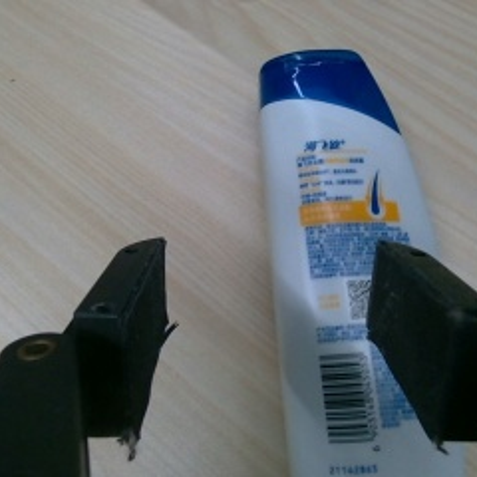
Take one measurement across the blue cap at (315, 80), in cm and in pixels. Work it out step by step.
Actual size ≈ 4.6 cm
Edge pixels: (261, 70), (380, 92)
Apparent size = √((380 - 261)² + (92 - 70)²) = 121 px
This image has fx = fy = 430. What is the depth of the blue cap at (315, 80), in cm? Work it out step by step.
Distance from the camera = focal length × actual size / apparent size = 430 × 4.6 / 121 = 16.3 cm
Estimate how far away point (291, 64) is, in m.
0.164
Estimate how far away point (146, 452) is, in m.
0.161
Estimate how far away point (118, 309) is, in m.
0.071
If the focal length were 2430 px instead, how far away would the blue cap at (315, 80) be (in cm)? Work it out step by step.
Distance from the camera = focal length × actual size / apparent size = 2430 × 4.6 / 121 = 92.4 cm
